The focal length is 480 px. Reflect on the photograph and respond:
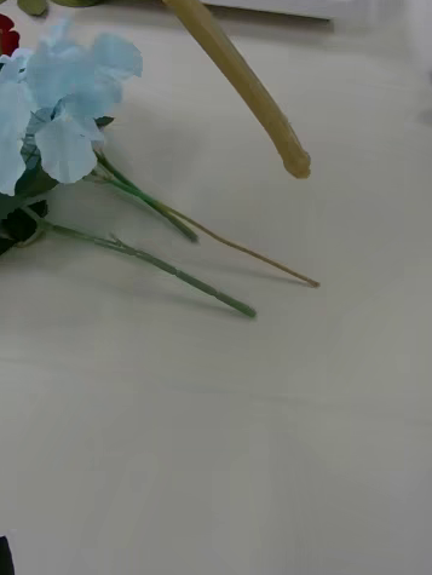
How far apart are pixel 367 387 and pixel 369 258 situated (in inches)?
4.42

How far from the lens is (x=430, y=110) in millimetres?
491

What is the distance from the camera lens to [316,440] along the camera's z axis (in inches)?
11.41

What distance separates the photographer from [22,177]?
0.311 metres

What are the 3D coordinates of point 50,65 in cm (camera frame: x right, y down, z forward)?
(-10.2, -13.7, 30.2)

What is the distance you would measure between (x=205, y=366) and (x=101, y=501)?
104 mm

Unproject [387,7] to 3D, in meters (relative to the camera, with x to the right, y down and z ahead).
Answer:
(0.216, -0.351, 0.607)

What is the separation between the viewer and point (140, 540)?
0.254 metres

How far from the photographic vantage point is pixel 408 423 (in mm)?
298

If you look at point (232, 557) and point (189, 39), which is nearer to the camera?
point (232, 557)

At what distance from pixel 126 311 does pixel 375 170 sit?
0.261 meters

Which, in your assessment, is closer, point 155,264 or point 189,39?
point 155,264

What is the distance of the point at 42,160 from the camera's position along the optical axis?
300mm

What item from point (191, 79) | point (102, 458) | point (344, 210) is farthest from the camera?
point (191, 79)

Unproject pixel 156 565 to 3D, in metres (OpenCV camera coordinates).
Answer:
(-0.032, 0.150, 0.247)

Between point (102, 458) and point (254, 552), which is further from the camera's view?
point (102, 458)

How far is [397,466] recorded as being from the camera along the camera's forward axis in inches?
11.10

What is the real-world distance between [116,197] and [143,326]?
12.6 centimetres

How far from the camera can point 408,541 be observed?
0.258 m

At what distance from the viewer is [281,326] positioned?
33.6 cm

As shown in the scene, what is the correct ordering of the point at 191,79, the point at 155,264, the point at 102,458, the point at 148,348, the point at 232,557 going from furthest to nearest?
the point at 191,79, the point at 155,264, the point at 148,348, the point at 102,458, the point at 232,557

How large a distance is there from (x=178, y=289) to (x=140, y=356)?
0.194ft
